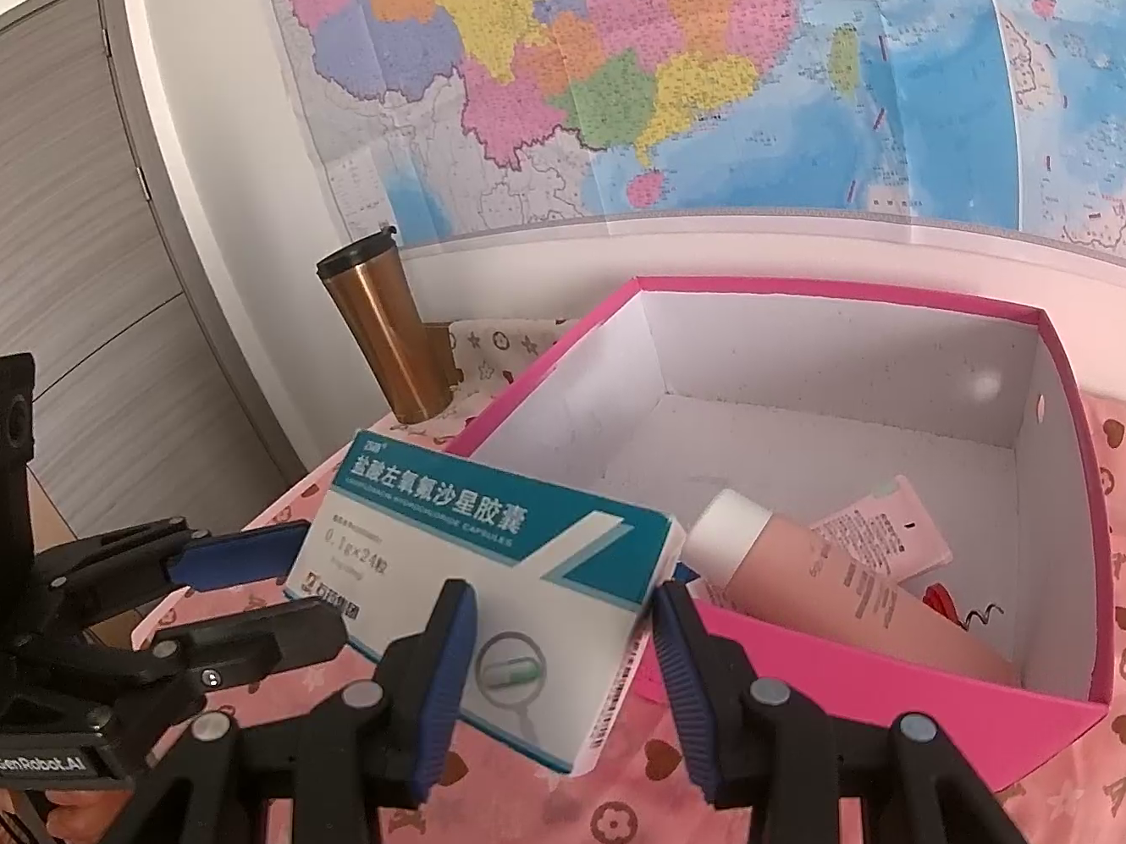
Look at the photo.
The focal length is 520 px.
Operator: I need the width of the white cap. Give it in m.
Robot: around 0.022 m
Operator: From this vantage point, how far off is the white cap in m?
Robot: around 0.185 m
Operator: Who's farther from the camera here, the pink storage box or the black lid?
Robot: the black lid
